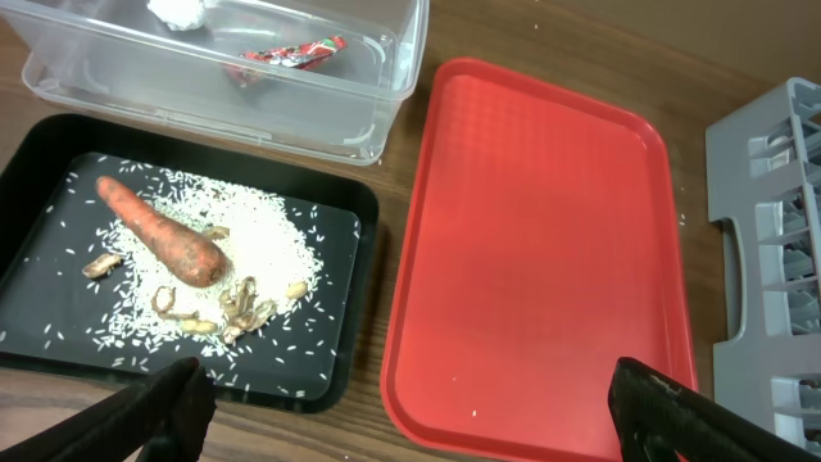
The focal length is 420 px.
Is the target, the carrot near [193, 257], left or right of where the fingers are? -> Compared with the jaws, the carrot near [193, 257] is off to the left.
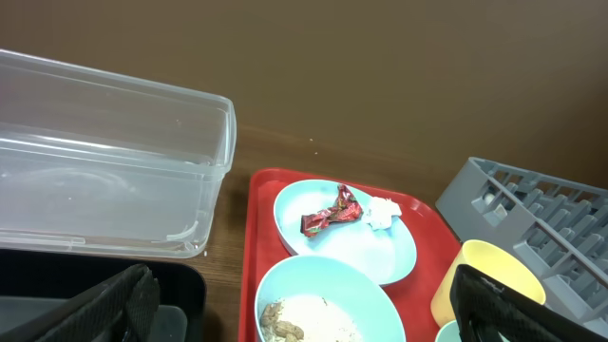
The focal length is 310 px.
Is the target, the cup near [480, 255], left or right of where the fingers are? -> Compared with the jaws, the cup near [480, 255] is off to the right.
